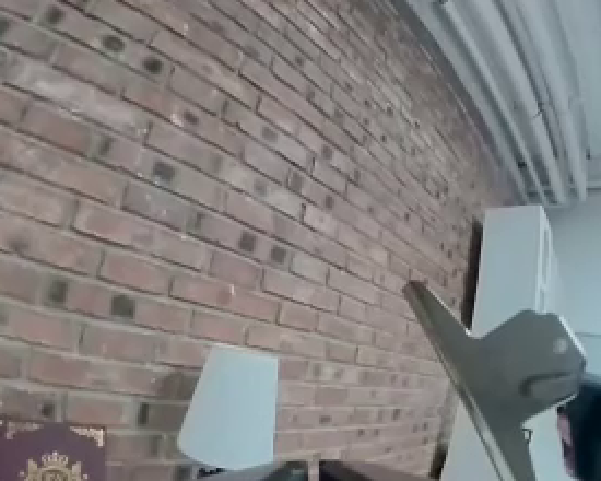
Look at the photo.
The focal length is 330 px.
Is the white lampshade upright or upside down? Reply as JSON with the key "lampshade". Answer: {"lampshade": "upright"}
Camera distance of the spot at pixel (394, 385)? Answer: around 38.2 inches
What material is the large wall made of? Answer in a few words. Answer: Brick
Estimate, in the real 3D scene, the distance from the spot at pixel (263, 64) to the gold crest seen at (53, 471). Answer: around 33.1 inches
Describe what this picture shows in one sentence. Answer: A tilted view of a brick wall with a white lampshade and a purple item with gold decoration in front of it, a shiny metal object and a tall white cabinet on the right, and pipes along the ceiling.
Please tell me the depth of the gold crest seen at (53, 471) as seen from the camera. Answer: around 12.7 inches
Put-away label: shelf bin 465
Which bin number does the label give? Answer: Bin 465
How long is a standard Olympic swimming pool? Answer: A standard Olympic swimming pool is 50 metres long.
